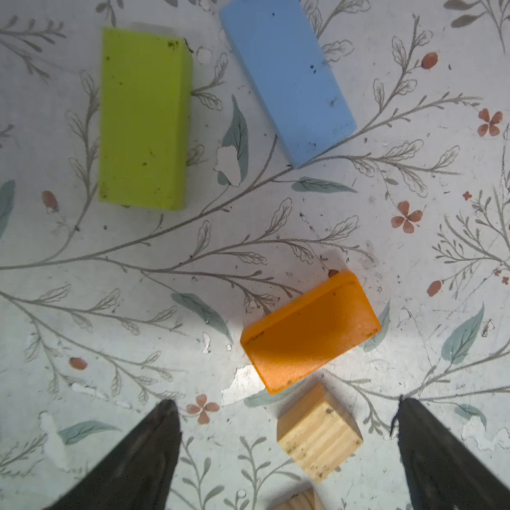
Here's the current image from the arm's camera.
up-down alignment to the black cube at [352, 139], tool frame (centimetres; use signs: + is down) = No black cube in this image
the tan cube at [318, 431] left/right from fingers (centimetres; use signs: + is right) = 1.3
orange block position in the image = [309, 330]
